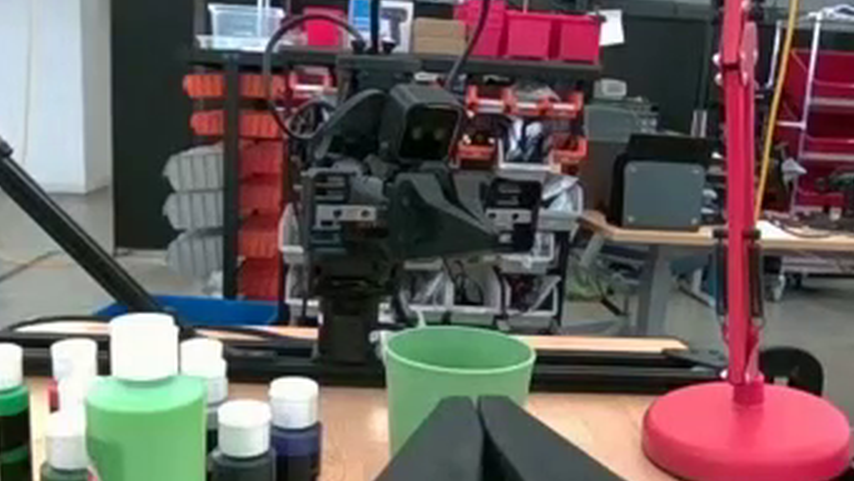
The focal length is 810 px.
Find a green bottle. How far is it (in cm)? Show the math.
Position in the image: (146, 402)
Edges: (89, 454), (202, 452)
Apparent span = √((202 - 89)² + (454 - 452)²) = 113 px
True span ≈ 4.5 cm
Depth = focal length × true span / apparent span = 810 × 4.5 / 113 = 32.3 cm
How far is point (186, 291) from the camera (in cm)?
313.4
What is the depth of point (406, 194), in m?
0.538
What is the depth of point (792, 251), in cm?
225.0
